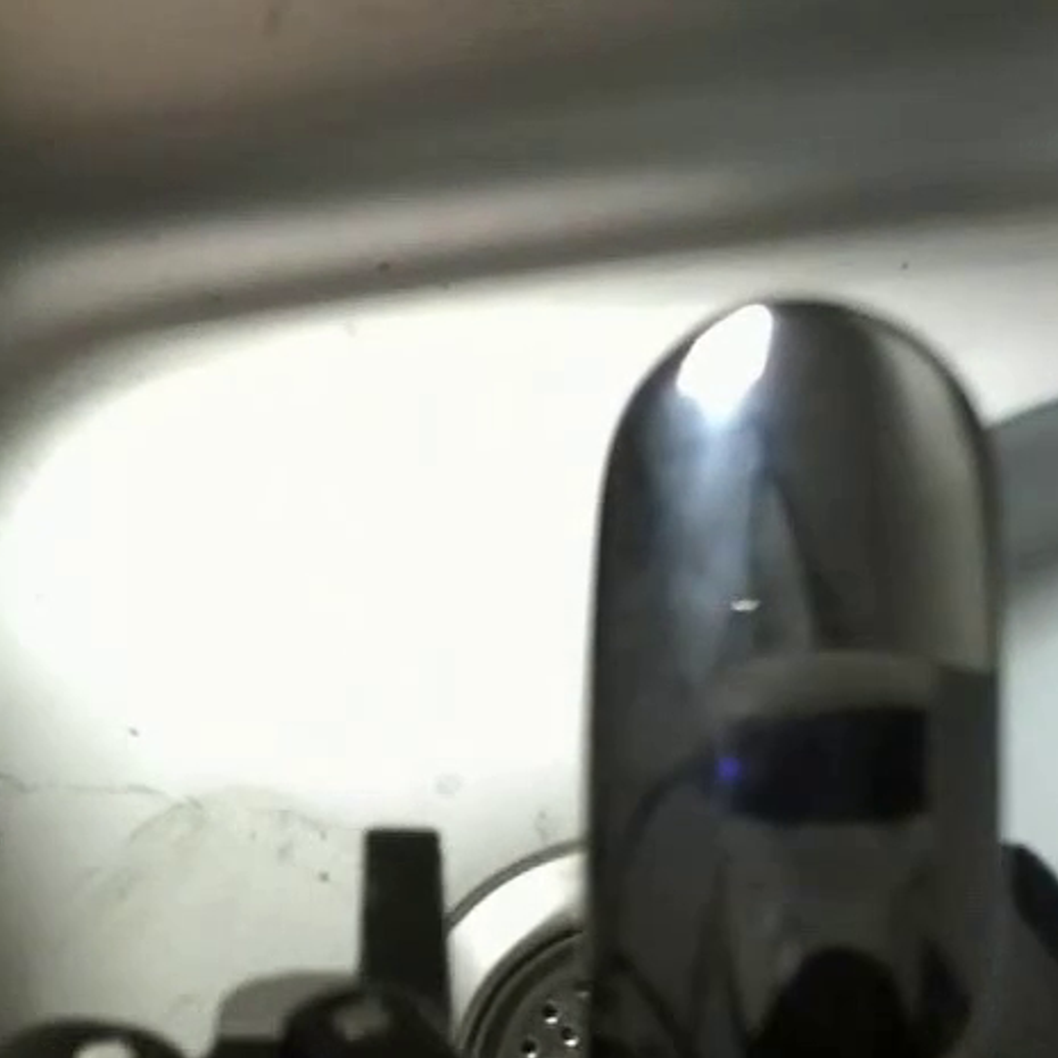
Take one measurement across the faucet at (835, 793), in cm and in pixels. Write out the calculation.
True span ≈ 3.6 cm
Edges: (587, 788), (994, 797)
Span in pixels = √((994 - 587)² + (797 - 788)²) = 407 px
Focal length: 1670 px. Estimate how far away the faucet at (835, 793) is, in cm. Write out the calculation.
Depth = focal length × true span / span in pixels = 1670 × 3.6 / 407 = 14.8 cm
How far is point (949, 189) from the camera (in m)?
0.376
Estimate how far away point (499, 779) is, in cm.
38.7
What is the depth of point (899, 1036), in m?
0.140
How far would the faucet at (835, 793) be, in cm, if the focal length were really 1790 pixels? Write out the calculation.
Depth = focal length × true span / span in pixels = 1790 × 3.6 / 407 = 15.8 cm
